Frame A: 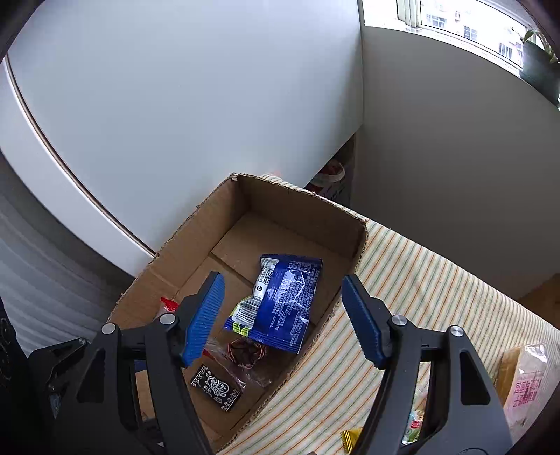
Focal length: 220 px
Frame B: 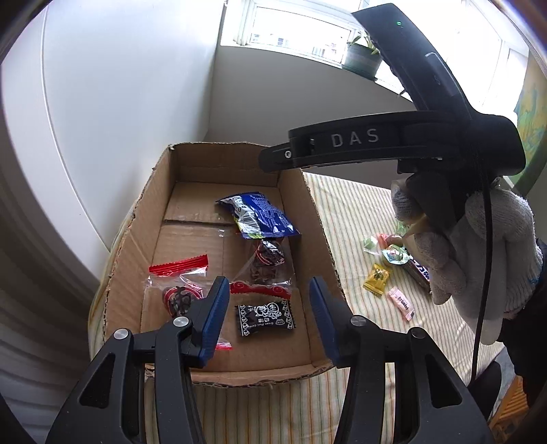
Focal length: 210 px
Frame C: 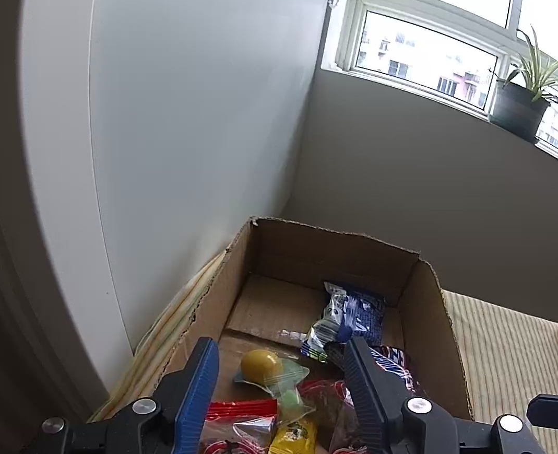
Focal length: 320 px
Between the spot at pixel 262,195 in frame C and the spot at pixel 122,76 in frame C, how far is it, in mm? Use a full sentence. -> The 3D distance between the spot at pixel 122,76 in frame C and the spot at pixel 262,195 in frame C comes to 366 millimeters.
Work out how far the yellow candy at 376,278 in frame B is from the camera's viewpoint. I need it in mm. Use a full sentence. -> The distance from the camera to the yellow candy at 376,278 in frame B comes out to 232 millimeters.
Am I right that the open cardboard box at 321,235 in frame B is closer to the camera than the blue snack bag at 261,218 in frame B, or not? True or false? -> True.
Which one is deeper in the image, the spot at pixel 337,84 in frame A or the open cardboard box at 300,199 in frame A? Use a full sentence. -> Of the open cardboard box at 300,199 in frame A and the spot at pixel 337,84 in frame A, the one farther from the camera is the spot at pixel 337,84 in frame A.
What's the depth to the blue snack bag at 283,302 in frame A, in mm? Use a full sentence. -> In camera coordinates, the blue snack bag at 283,302 in frame A has a depth of 178 millimeters.
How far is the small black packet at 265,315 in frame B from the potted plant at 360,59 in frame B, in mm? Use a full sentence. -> In the real scene, the small black packet at 265,315 in frame B and the potted plant at 360,59 in frame B are separated by 790 millimeters, point to point.
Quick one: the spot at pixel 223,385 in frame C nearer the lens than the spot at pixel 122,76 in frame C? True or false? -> False.
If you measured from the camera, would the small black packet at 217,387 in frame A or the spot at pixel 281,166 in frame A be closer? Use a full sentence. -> In the depth comparison of the small black packet at 217,387 in frame A and the spot at pixel 281,166 in frame A, the closer one is the small black packet at 217,387 in frame A.
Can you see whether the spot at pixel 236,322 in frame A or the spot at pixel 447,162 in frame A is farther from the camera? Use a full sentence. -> When the spot at pixel 236,322 in frame A and the spot at pixel 447,162 in frame A are compared by camera distance, the farther is the spot at pixel 447,162 in frame A.
